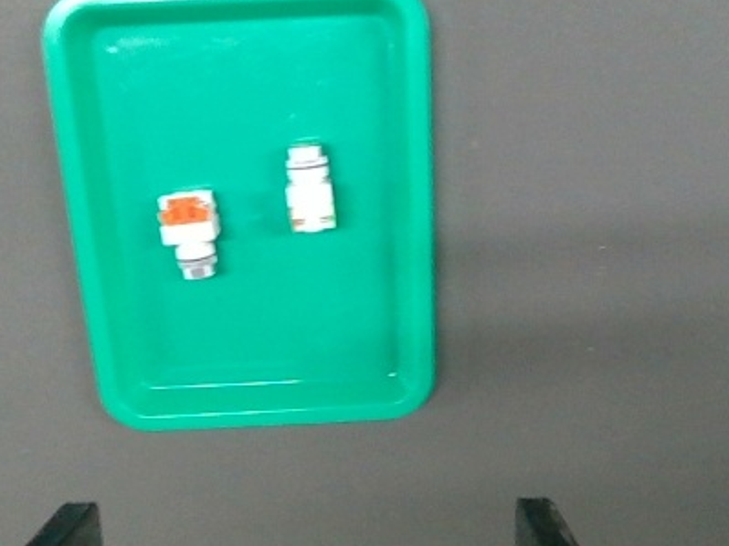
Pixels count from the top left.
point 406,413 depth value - 0.57 m
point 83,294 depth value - 0.53 m
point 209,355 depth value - 0.58 m
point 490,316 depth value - 0.58 m
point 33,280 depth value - 0.55 m
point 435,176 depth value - 0.54 m
